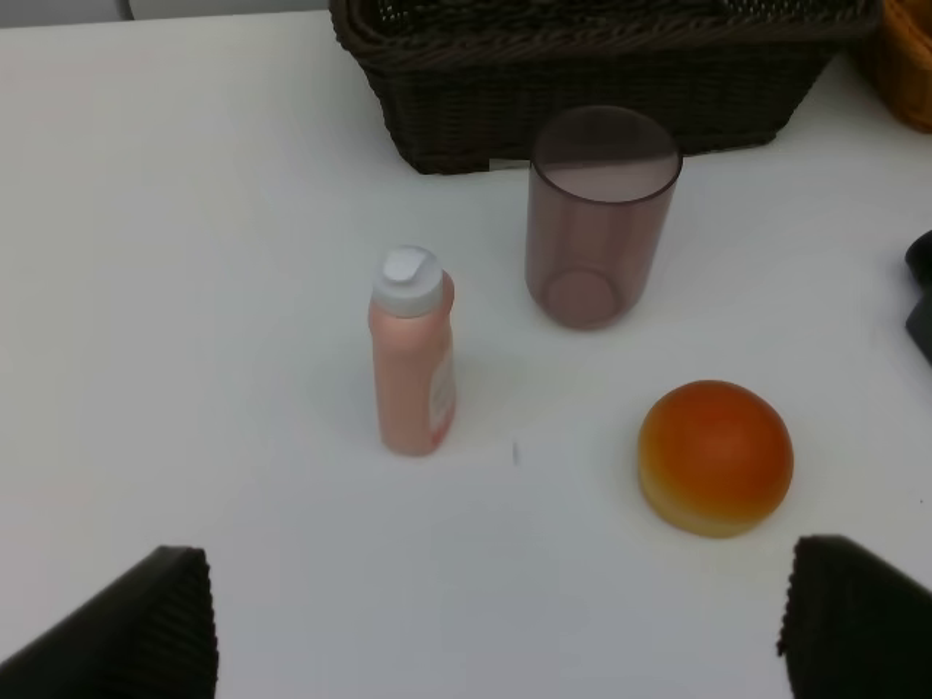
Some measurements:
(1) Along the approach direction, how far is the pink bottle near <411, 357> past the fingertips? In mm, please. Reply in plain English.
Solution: Counting only the direction the gripper points, the pink bottle near <411, 357> is ahead of the jaw tips by 221 millimetres.
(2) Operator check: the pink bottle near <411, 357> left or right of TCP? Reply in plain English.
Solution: The lateral correction needed for the pink bottle near <411, 357> is to the left.
